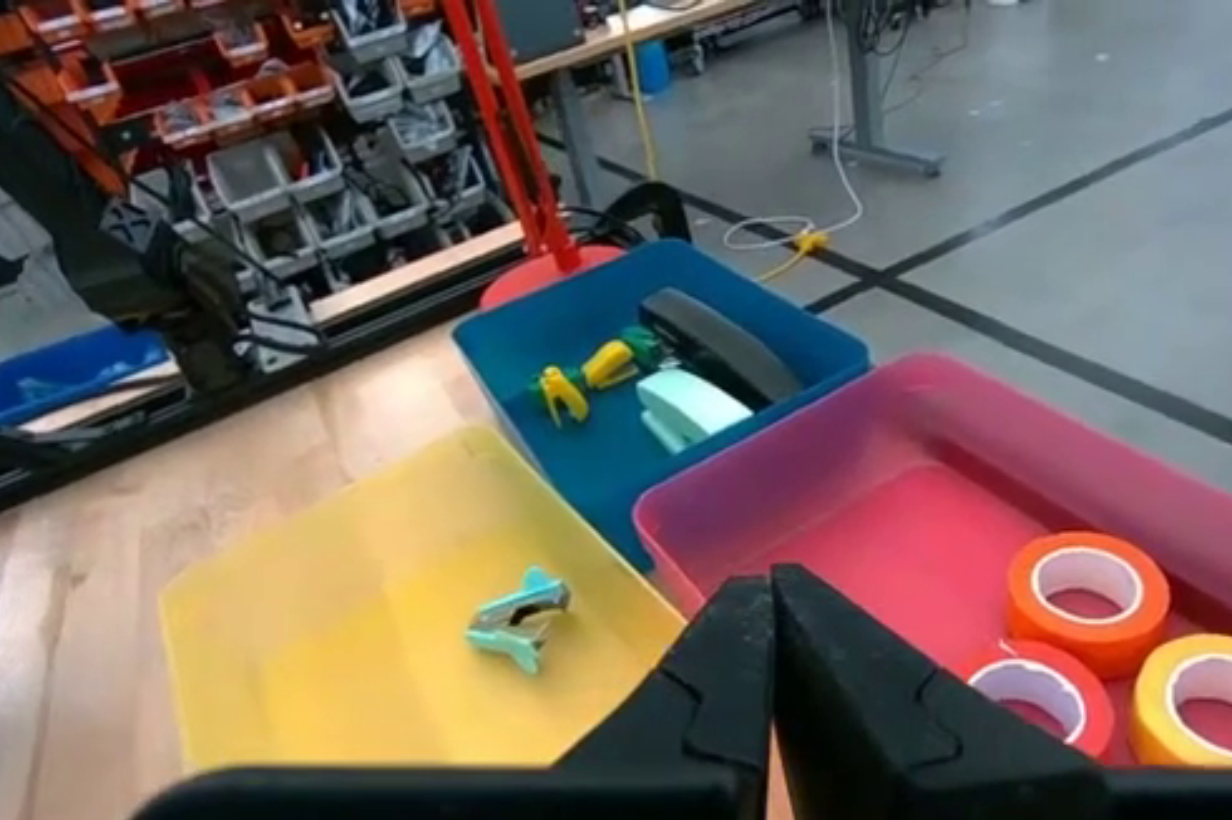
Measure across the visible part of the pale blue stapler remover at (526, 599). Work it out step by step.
Real span ≈ 4.7 cm
Edges: (502, 651), (541, 570)
Apparent span = √((541 - 502)² + (651 - 570)²) = 90 px
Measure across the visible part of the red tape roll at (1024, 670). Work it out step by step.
Real span ≈ 2.3 cm
Edges: (1034, 706), (1065, 654)
Apparent span = √((1065 - 1034)² + (706 - 654)²) = 61 px
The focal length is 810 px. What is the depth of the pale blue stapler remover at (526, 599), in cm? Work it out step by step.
Distance from the camera = focal length · real span / apparent span = 810 · 4.7 / 90 = 42.3 cm
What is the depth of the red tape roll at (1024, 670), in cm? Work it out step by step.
Distance from the camera = focal length · real span / apparent span = 810 · 2.3 / 61 = 30.5 cm
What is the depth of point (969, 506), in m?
0.419
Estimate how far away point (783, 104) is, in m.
4.016
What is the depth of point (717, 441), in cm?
40.8
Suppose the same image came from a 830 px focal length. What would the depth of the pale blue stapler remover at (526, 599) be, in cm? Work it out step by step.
Distance from the camera = focal length · real span / apparent span = 830 · 4.7 / 90 = 43.3 cm
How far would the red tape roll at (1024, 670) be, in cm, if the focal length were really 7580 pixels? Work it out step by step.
Distance from the camera = focal length · real span / apparent span = 7580 · 2.3 / 61 = 285.8 cm
